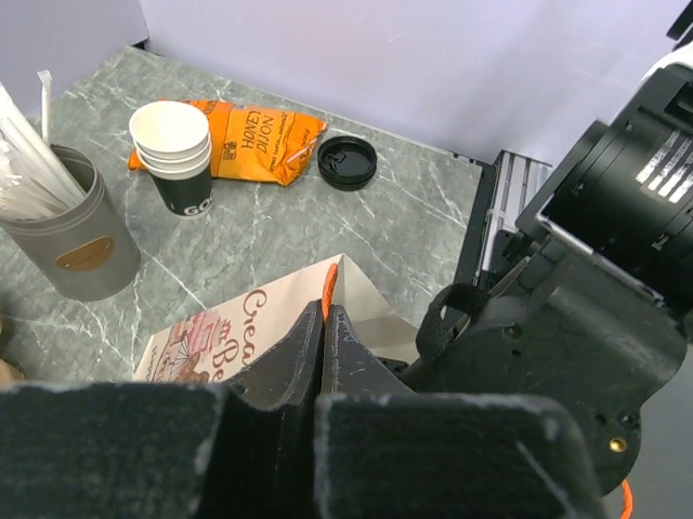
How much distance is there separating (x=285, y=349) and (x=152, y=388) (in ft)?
0.21

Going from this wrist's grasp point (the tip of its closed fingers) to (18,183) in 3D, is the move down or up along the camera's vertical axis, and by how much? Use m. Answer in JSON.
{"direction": "up", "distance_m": 0.082}

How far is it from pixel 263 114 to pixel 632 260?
0.62 metres

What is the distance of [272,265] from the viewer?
0.57m

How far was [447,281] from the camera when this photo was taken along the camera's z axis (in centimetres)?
59.4

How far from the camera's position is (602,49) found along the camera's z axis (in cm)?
58.3

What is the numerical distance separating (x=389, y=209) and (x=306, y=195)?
12.8cm

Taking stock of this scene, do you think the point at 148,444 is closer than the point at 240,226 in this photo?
Yes

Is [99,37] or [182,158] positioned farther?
[99,37]

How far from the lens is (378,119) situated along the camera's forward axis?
2.620 ft

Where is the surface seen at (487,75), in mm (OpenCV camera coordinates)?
(225, -295, 663)

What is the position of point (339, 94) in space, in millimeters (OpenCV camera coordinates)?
(-10, -311, 784)

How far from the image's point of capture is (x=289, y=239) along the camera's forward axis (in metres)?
0.60

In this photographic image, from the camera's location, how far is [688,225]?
151 millimetres

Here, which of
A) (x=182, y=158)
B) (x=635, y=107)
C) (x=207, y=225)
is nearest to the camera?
(x=635, y=107)

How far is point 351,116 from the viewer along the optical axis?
0.81 metres

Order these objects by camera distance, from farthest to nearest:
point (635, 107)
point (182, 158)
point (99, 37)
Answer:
point (99, 37)
point (182, 158)
point (635, 107)

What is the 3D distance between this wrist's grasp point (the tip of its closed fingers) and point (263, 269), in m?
0.43

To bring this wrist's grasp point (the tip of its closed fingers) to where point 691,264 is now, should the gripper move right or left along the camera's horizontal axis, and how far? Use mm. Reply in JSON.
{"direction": "right", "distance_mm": 134}

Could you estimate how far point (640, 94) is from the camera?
166mm

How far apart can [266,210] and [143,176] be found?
19.2 centimetres

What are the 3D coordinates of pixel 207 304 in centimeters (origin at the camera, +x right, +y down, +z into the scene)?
(-17.2, 5.3, 52.8)

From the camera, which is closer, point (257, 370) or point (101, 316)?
point (257, 370)

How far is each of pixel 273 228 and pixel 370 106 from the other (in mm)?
333

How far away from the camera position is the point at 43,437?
0.104 feet

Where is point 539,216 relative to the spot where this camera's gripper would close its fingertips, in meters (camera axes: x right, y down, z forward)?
(0.090, -0.037, 0.033)

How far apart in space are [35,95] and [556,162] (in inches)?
34.36
